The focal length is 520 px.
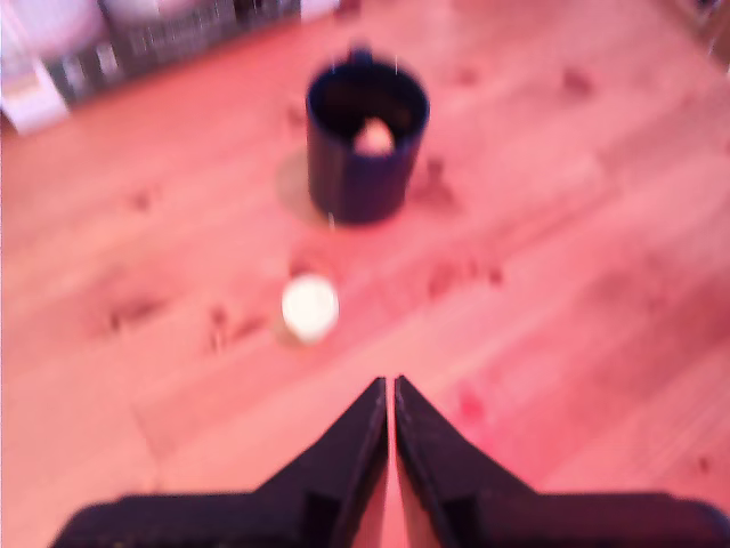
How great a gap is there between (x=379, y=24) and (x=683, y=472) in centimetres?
45.4

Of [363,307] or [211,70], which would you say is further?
[211,70]

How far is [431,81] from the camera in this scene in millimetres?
480

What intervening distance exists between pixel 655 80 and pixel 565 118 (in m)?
0.114

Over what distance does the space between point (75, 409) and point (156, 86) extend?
0.893 feet

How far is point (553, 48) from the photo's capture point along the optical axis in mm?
512

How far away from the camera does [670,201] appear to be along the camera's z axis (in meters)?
0.451

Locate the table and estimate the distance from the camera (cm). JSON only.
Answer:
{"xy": [592, 297], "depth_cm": 40.7}

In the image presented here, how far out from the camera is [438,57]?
1.619 ft

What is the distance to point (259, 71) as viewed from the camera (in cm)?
46.4

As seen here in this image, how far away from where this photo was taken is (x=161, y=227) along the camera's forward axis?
15.54 inches

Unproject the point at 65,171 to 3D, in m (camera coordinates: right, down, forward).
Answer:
(-0.232, -0.080, 0.405)

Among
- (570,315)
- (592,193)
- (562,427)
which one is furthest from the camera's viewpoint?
(592,193)

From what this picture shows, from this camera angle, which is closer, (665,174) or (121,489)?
(121,489)

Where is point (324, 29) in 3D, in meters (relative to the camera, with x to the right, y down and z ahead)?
(-0.037, -0.232, 0.492)

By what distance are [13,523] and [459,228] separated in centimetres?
36.0

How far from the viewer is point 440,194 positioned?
1.419 ft

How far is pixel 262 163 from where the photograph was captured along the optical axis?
427mm
